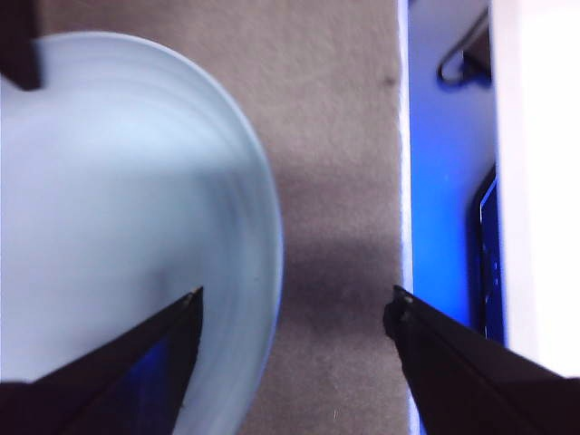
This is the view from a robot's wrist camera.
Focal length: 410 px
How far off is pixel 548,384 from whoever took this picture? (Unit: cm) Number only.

6.5

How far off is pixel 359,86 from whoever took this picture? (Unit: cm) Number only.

26.4

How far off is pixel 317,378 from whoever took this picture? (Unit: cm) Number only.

25.1

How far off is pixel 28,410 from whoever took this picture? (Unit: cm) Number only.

5.8

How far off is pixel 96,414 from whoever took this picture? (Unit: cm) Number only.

7.4

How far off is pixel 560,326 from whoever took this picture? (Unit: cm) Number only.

20.8

